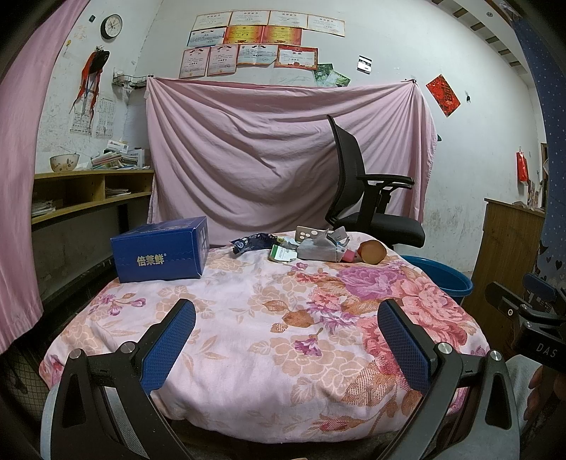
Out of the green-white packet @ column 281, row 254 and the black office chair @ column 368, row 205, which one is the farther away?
The black office chair
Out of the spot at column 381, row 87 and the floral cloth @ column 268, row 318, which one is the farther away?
The spot at column 381, row 87
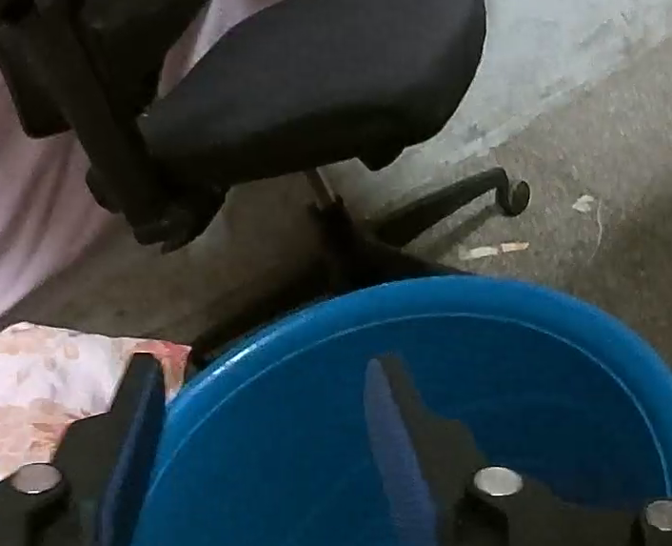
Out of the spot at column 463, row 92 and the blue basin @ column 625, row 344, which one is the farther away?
The spot at column 463, row 92
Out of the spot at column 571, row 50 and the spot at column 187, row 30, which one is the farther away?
The spot at column 571, row 50
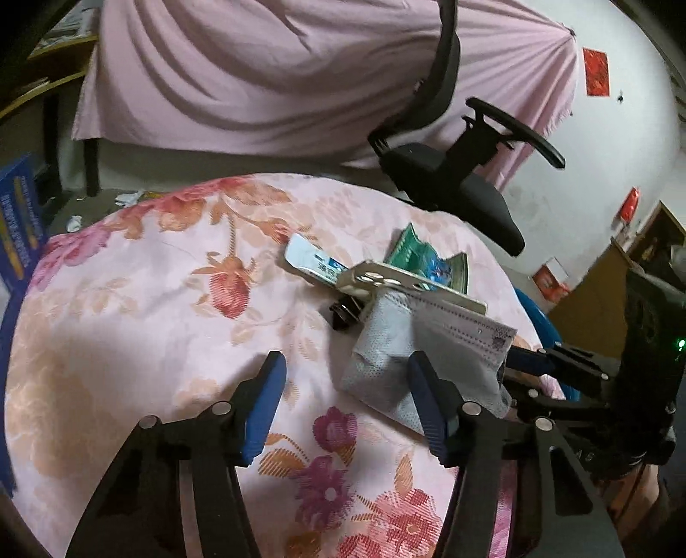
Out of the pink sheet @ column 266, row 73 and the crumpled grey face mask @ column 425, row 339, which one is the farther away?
The pink sheet
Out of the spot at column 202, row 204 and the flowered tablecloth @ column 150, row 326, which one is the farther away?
The spot at column 202, row 204
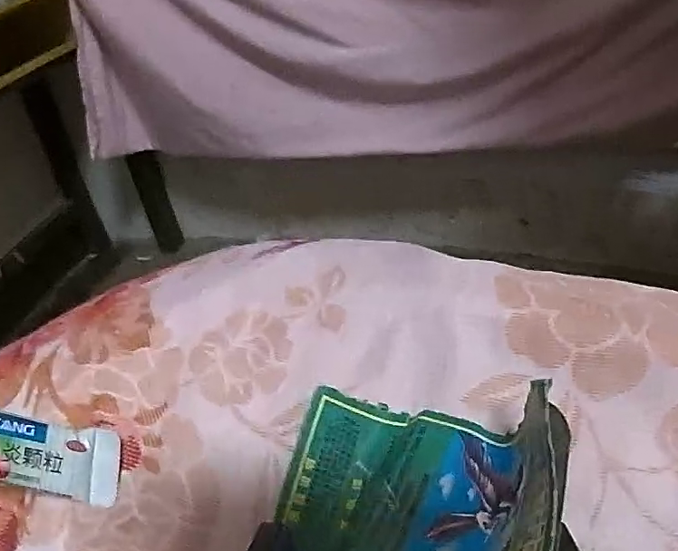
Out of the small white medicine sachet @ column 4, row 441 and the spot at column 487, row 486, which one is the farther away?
The small white medicine sachet @ column 4, row 441
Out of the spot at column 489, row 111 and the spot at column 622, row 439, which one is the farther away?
The spot at column 489, row 111
